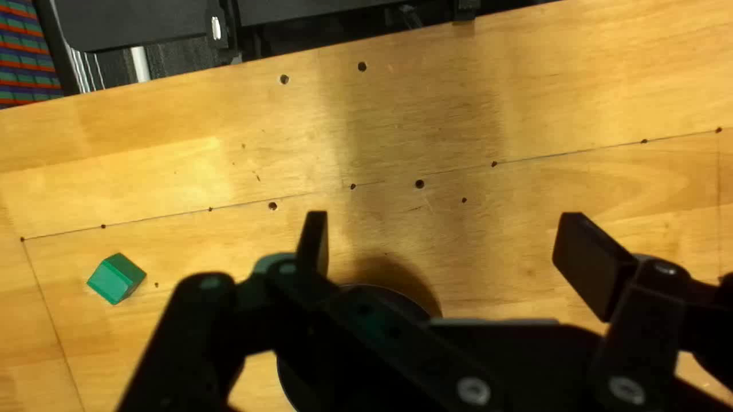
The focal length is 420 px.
### Looking at the picture, what's the actual width of the green cube seen at [115, 279]?
4.4 centimetres

### How far is the green cube seen at [115, 279] from where the picture was taken?
44.3 centimetres

